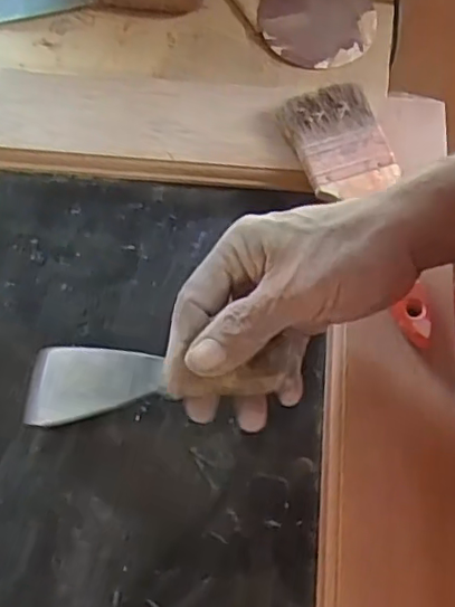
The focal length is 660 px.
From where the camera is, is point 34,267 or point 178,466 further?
point 34,267

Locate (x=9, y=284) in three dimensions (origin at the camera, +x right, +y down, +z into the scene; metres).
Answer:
(-0.142, -0.014, 0.446)

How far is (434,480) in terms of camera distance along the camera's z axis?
396mm

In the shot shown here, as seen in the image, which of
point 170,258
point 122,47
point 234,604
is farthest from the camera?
point 122,47

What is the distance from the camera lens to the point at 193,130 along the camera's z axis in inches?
18.16

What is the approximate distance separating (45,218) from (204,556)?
0.786ft

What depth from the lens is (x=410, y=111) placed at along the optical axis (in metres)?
0.46

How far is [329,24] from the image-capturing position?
524 mm

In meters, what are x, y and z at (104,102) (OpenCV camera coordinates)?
(-0.090, -0.147, 0.478)

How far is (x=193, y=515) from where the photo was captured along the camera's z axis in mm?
393

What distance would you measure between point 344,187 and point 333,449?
167mm

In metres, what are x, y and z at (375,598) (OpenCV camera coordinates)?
(0.082, 0.161, 0.380)

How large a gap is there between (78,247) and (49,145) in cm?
7.7

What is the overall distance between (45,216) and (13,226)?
0.02m

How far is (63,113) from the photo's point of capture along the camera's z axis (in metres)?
0.48

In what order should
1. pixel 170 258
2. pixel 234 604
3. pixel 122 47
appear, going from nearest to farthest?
pixel 234 604 < pixel 170 258 < pixel 122 47

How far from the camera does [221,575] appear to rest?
382 millimetres

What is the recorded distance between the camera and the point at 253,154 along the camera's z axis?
45.3cm

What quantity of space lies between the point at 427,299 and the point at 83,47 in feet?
1.15

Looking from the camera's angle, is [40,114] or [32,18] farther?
[32,18]

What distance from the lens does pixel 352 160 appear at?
43.4 centimetres

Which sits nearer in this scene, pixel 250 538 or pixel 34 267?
pixel 250 538

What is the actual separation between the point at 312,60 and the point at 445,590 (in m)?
0.39
